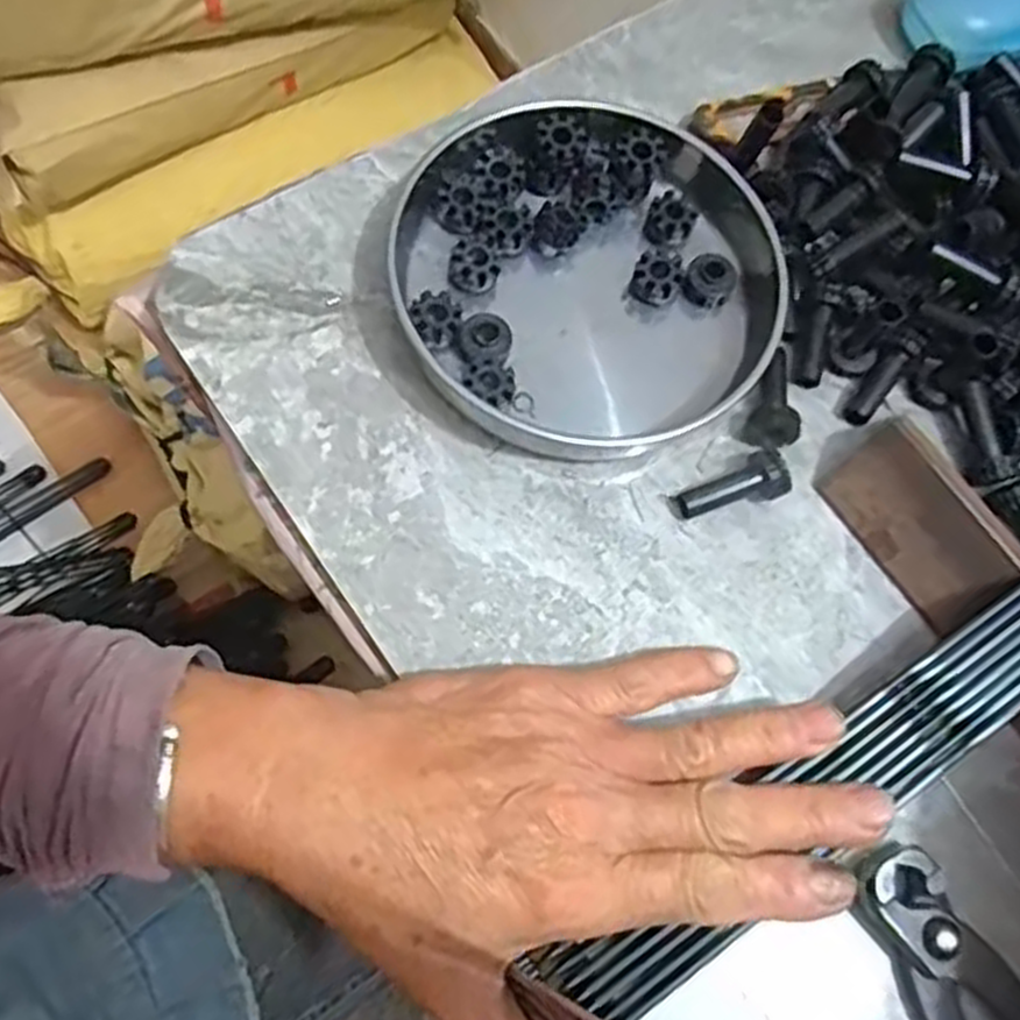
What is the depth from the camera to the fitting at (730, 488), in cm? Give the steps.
Edge pixels: (674, 513), (786, 465)
Real size across the view: about 4.3 cm
Apparent size = sqrt((786 - 674)^2 + (513 - 465)^2) = 122 px
Focal length: about 910 px
Depth = focal length * real size / apparent size = 910 * 4.3 / 122 = 32.1 cm
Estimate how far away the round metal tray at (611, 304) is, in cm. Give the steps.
Edge pixels: (388, 281), (788, 281)
Real size across the view: about 15.0 cm
Apparent size = 788 - 388 = 400 px
Depth = focal length * real size / apparent size = 910 * 15.0 / 400 = 34.1 cm
